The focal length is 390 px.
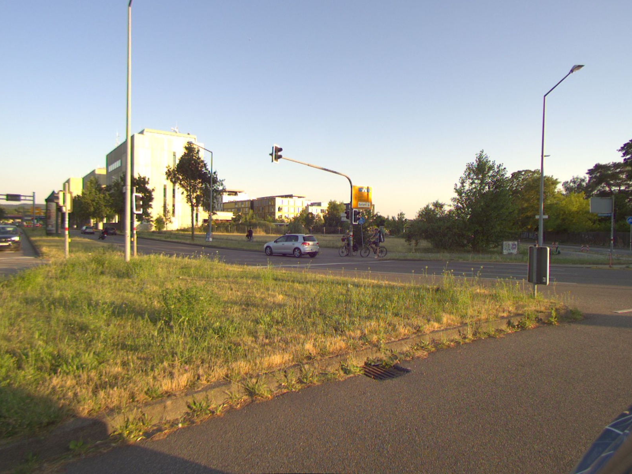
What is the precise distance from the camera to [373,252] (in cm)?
2885

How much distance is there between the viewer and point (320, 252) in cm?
2942

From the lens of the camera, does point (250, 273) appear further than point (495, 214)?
No

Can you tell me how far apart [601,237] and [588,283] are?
58.4 metres

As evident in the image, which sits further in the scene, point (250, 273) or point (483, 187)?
point (483, 187)

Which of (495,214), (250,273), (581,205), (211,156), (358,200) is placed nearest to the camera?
(250,273)

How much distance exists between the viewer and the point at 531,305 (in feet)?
24.1

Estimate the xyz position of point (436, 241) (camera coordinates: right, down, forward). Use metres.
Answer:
(9.40, 0.37, 31.08)

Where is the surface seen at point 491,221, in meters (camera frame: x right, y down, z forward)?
(13.53, -1.15, 30.78)

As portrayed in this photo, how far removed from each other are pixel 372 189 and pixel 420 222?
661 centimetres

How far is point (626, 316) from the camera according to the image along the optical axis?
24.1 ft

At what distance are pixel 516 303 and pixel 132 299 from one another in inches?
277

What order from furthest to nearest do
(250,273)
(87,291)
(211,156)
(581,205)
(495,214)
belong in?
(581,205), (211,156), (495,214), (250,273), (87,291)

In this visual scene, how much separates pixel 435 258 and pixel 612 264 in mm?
8504

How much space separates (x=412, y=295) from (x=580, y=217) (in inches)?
2821

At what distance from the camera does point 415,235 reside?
31111 millimetres

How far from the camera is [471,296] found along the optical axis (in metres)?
7.42

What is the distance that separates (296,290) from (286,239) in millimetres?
17993

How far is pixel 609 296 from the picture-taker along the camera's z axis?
9.94m

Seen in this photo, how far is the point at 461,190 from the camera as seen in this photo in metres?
30.7

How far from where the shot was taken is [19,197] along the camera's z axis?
70.8m

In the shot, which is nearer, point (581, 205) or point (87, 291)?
point (87, 291)

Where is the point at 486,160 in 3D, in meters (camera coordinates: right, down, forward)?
(13.28, -5.76, 31.09)
